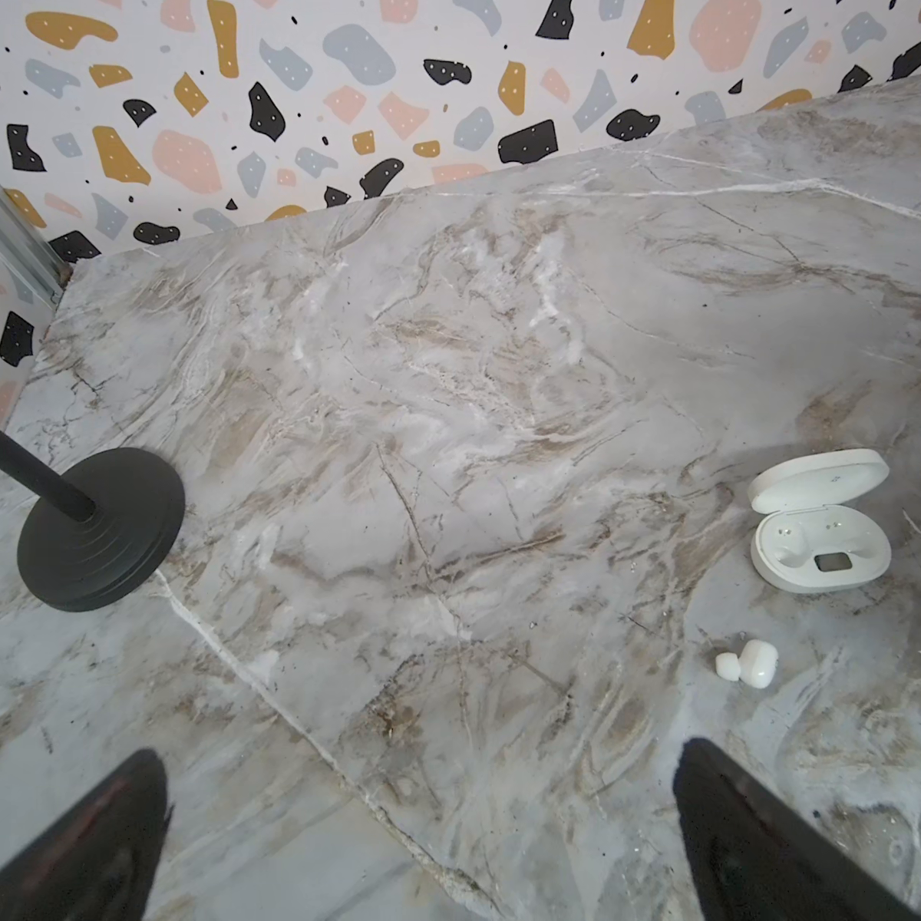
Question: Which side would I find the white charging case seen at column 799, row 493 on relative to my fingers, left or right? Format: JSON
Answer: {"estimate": "right"}

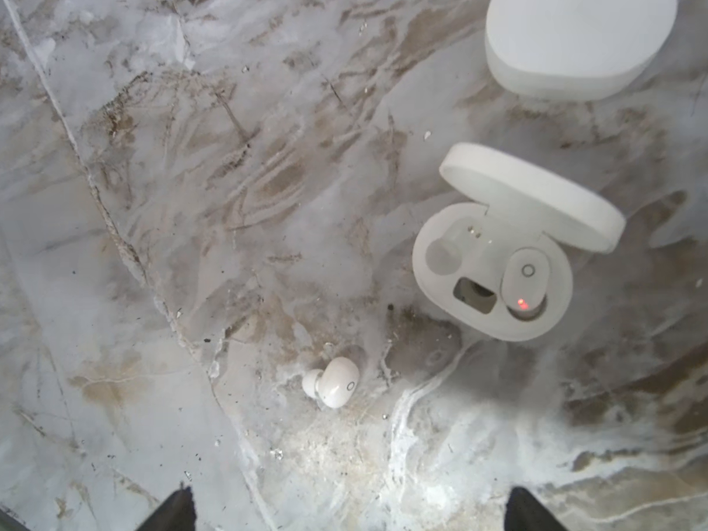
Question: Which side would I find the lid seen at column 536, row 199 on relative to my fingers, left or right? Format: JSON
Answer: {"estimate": "right"}

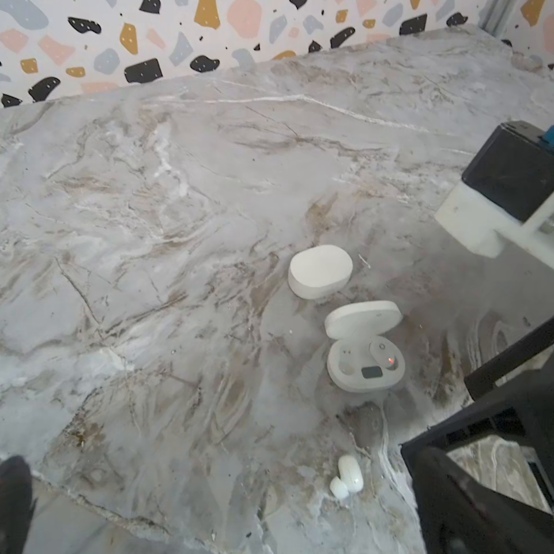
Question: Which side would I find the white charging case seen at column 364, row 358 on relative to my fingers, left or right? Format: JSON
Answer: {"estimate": "right"}

